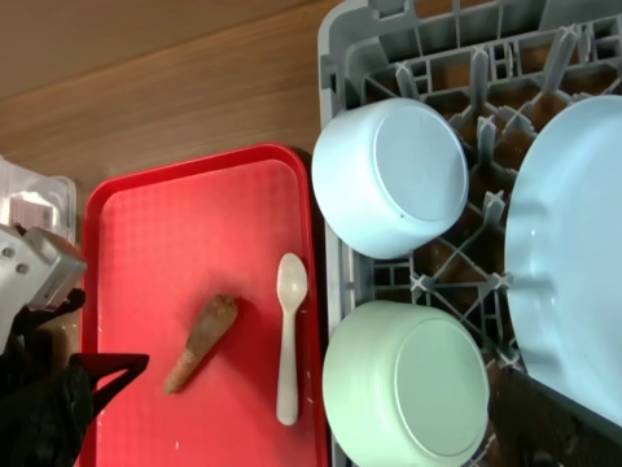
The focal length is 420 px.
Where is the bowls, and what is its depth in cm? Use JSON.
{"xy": [390, 175], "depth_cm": 27.0}
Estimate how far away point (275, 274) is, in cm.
42.3
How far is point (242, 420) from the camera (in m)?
0.414
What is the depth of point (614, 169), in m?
0.223
